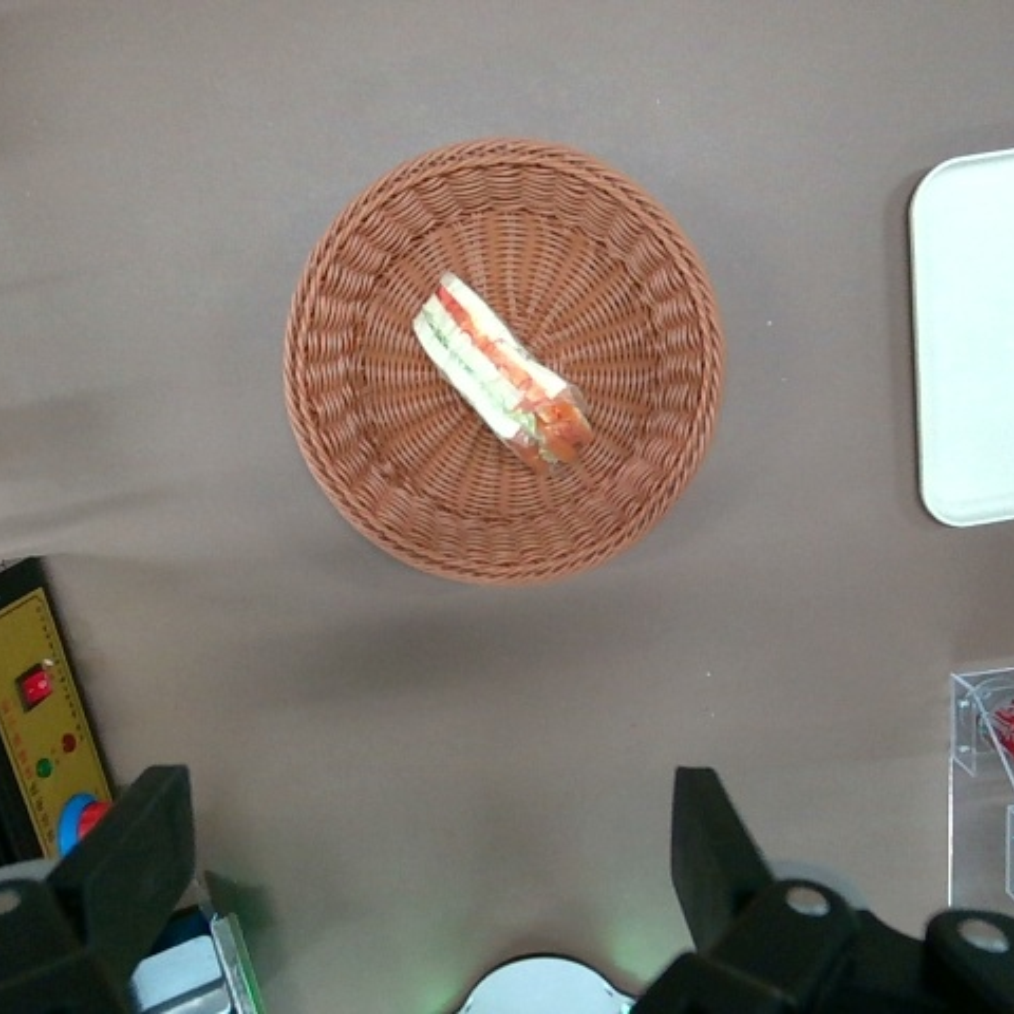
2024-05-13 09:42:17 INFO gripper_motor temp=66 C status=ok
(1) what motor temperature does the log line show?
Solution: the log line shows a motor temperature of 66 c.
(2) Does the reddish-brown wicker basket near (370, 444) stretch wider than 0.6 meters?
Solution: no
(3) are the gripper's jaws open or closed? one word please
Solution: open
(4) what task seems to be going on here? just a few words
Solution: robot picking or placing food
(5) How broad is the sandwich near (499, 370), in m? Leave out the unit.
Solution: 0.048
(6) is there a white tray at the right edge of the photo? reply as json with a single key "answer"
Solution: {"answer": "yes"}
